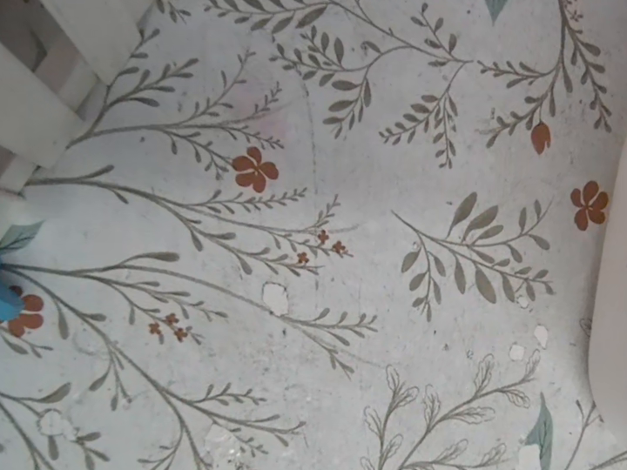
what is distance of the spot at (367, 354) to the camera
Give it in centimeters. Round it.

It's about 21 centimeters away.

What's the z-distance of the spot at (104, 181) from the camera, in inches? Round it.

The camera is 8 inches from the spot at (104, 181).

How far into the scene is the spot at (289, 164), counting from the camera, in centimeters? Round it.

That's 21 centimeters.

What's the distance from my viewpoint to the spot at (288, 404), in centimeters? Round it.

Maybe 21 centimeters.

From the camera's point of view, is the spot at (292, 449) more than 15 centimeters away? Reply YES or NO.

YES

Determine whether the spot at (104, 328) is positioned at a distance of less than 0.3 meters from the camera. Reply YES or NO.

YES

